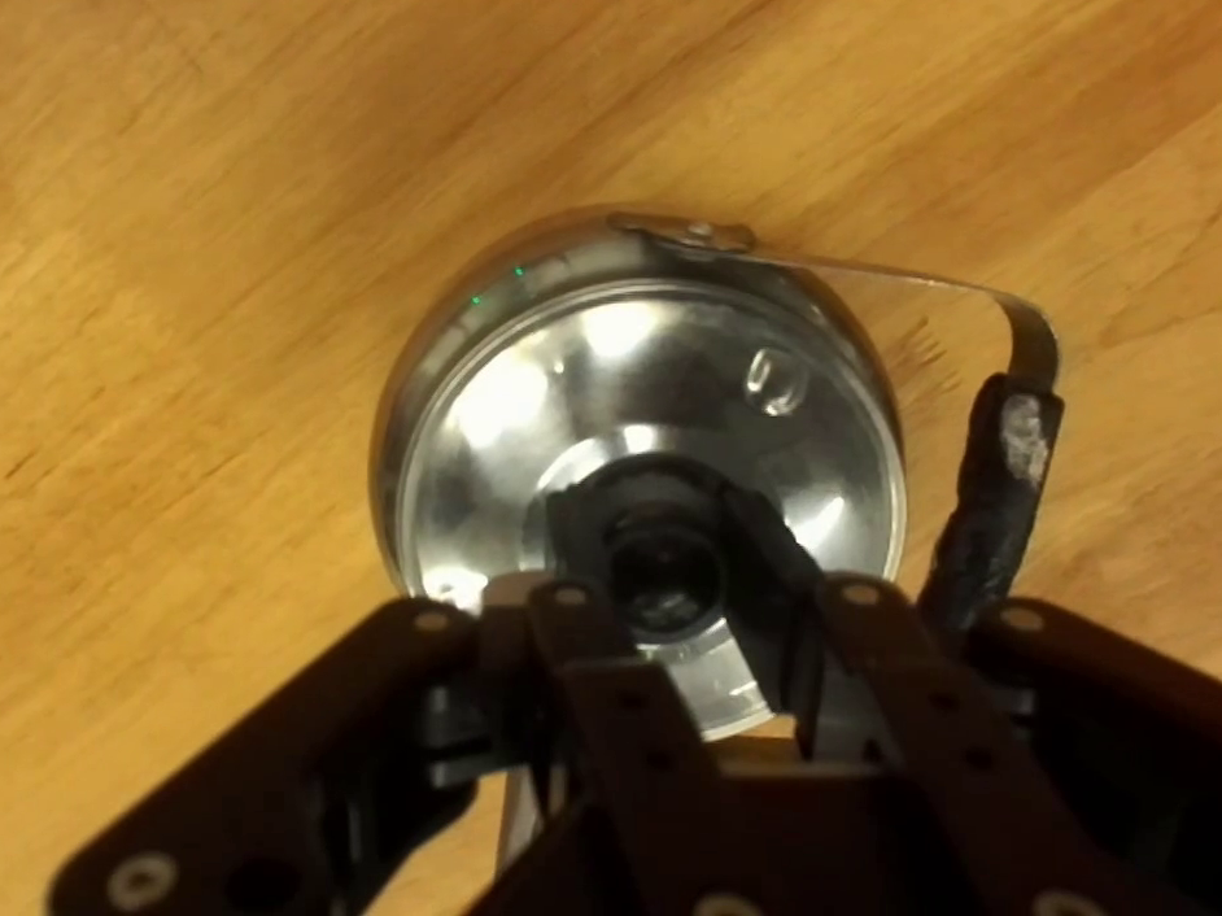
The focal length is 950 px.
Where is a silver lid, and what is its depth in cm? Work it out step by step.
Location: (615, 353)
Edges: (377, 433), (887, 390)
Span in pixels = √((887 - 377)² + (433 - 390)²) = 512 px
Real span ≈ 9.7 cm
Distance = focal length × real span / span in pixels = 950 × 9.7 / 512 = 18.0 cm
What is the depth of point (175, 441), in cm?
25.6
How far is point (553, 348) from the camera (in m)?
0.17
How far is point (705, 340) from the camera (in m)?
0.17
